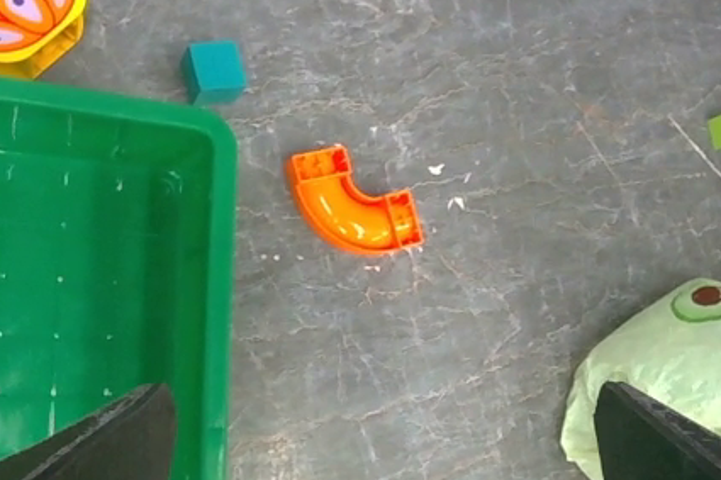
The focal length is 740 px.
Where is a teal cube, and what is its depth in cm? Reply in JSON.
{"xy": [214, 72], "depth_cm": 37.4}
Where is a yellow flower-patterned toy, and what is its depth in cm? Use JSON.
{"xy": [17, 5], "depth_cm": 33.0}
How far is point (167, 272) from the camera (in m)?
0.37
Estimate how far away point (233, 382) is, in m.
0.39
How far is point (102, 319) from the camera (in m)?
0.36
